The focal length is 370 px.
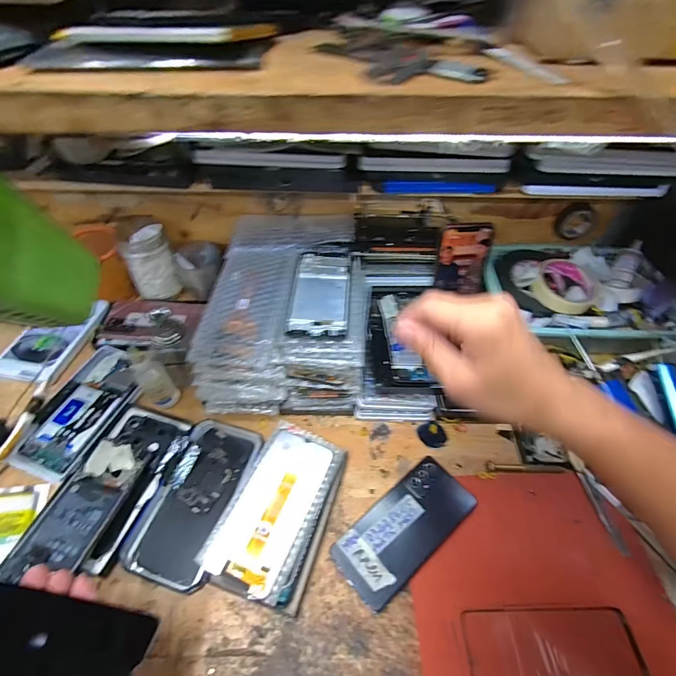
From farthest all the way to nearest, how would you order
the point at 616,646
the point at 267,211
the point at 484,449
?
the point at 267,211 > the point at 484,449 > the point at 616,646

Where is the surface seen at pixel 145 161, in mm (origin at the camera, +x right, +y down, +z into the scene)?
(-248, -227, 481)

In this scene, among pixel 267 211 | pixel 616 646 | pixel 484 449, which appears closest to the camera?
pixel 616 646

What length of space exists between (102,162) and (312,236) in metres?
0.29

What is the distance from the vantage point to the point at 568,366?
1.810 feet

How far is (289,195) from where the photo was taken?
0.57 m

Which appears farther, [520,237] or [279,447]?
[520,237]

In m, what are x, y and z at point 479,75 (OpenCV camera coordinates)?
(0.068, -0.125, 0.177)

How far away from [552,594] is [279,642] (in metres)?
0.27

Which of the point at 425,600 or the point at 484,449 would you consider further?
the point at 484,449

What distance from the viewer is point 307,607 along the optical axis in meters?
0.37

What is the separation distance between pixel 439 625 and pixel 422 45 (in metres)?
0.46

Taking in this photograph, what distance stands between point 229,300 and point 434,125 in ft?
1.13

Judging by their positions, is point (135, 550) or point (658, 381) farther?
point (658, 381)

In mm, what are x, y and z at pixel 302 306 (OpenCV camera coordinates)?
(-43, -39, 451)

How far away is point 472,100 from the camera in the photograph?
170mm

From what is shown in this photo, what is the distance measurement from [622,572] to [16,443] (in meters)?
0.69

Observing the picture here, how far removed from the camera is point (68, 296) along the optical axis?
0.26 meters

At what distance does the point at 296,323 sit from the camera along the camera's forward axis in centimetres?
43.4

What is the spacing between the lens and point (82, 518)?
0.40 metres

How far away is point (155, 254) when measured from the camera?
1.862 ft

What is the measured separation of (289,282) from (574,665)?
1.606 feet

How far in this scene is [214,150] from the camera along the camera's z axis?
0.44 metres
